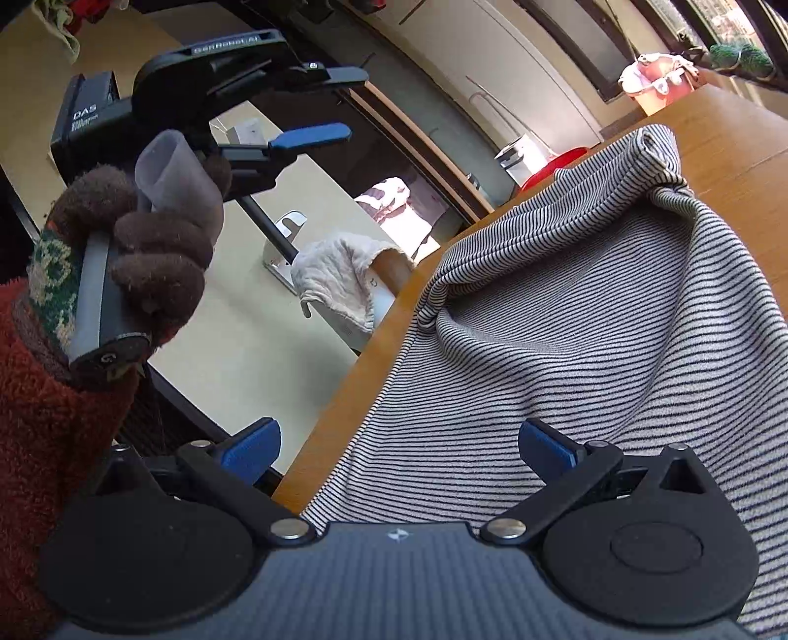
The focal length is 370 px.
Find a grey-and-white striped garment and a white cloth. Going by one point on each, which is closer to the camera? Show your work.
Grey-and-white striped garment: pixel (611, 312), depth ≈ 18.3 cm
White cloth: pixel (329, 272), depth ≈ 60.3 cm
Comparison: 18.3 < 60.3
Closer: grey-and-white striped garment
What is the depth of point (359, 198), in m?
2.04
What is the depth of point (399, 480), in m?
0.23
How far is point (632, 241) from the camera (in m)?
0.20
